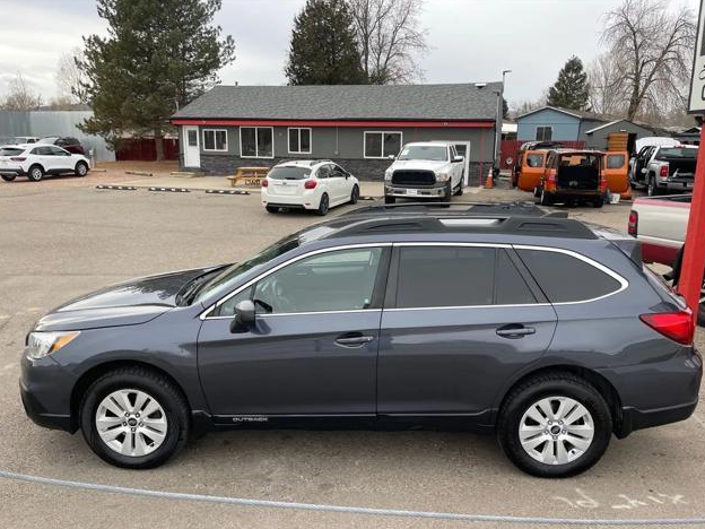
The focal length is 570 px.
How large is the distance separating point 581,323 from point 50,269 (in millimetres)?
8807

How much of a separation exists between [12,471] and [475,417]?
9.80ft

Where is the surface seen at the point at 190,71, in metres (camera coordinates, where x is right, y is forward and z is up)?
(-9.41, 33.24, 11.18)

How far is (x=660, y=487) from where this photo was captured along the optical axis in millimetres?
3512

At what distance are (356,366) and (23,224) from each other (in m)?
13.6

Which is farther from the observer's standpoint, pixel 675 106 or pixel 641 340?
pixel 675 106

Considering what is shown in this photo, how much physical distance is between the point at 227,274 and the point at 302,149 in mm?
25934

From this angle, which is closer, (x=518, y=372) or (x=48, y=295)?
(x=518, y=372)

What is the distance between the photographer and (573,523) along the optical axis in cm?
314

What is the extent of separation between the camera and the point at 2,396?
15.6 ft

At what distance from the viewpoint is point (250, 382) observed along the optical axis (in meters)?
3.53

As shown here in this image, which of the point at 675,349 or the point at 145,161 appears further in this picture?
the point at 145,161

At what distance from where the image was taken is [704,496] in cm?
340

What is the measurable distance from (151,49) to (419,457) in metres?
34.2

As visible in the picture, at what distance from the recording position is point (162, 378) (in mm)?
3599

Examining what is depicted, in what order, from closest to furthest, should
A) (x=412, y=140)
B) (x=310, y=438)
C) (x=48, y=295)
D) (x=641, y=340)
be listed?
(x=641, y=340) < (x=310, y=438) < (x=48, y=295) < (x=412, y=140)

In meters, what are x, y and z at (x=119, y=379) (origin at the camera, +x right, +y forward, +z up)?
(-1.45, 3.56, -0.71)

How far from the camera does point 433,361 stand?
3.45 metres

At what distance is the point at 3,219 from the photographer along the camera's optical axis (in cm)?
1499

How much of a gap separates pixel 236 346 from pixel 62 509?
4.41ft

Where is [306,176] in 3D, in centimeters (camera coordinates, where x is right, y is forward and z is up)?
(-128, 1602, 245)

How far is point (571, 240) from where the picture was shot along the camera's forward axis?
365 cm

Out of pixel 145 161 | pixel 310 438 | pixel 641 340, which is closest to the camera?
pixel 641 340
